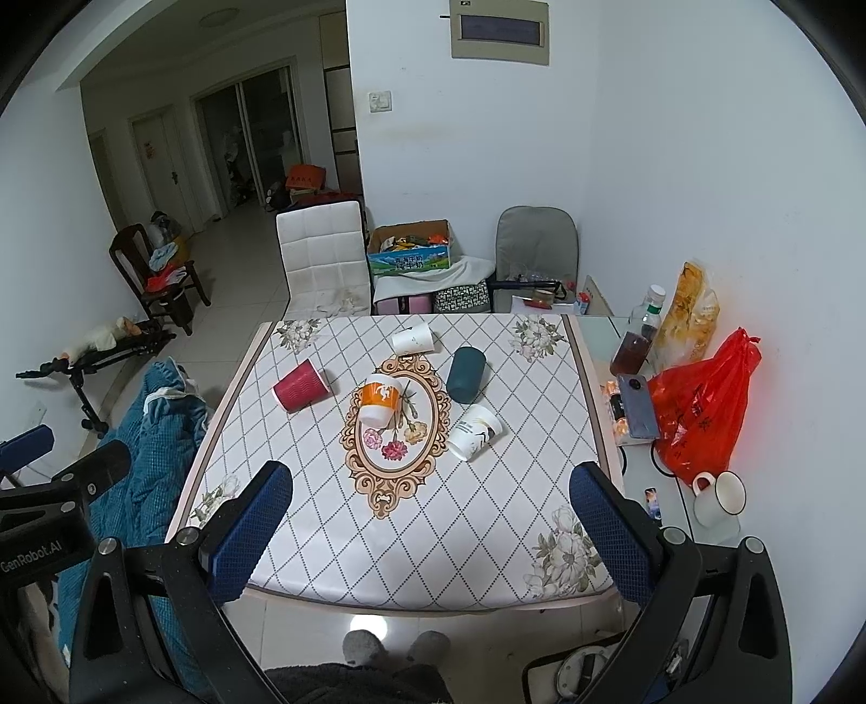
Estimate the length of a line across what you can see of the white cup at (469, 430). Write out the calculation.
Actual size ~ 6.2 cm
Edges: (459, 420), (484, 444)
Size in the image = sqrt((484 - 459)**2 + (444 - 420)**2) = 35 px
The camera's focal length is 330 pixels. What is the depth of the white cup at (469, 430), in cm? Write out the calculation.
Distance from the camera = focal length * actual size / size in the image = 330 * 6.2 / 35 = 58.5 cm
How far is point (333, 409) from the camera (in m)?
0.692
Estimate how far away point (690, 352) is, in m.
0.572
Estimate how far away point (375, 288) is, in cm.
146.5
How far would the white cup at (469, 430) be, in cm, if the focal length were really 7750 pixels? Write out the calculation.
Distance from the camera = focal length * actual size / size in the image = 7750 * 6.2 / 35 = 1372.9 cm
